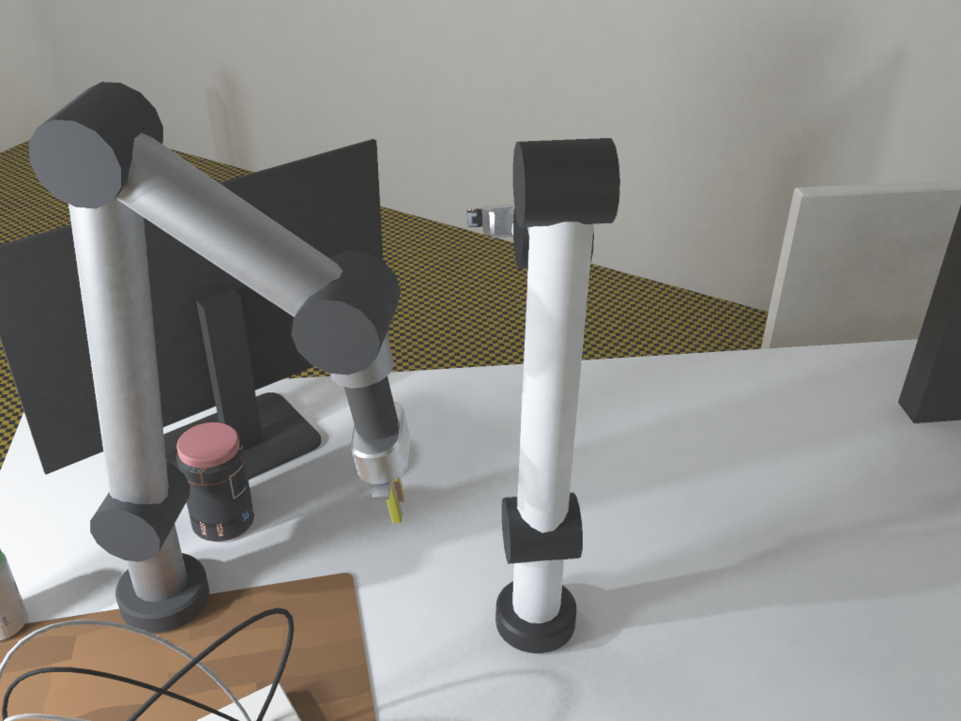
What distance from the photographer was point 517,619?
49.52 inches

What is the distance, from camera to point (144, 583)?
125.3 cm

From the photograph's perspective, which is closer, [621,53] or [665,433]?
[665,433]

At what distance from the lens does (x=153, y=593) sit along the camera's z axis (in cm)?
126.3

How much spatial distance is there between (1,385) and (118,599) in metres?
1.674

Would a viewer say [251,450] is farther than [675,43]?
No

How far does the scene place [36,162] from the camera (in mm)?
905

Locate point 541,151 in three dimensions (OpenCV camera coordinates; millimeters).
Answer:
(54, -185, 889)

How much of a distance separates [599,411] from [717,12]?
1.481 metres

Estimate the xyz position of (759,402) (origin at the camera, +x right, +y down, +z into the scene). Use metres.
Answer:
(0.466, 0.070, 1.677)

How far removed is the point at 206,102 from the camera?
12.260ft

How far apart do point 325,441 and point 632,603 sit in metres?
0.551

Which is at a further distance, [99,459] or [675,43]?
[675,43]

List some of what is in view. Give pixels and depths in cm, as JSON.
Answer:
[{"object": "jar", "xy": [216, 482], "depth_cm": 133.9}]

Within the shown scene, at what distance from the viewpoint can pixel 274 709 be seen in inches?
45.51

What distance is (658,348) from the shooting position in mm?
2874

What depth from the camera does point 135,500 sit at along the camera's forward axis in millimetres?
1169

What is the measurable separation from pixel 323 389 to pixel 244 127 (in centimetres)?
228.8
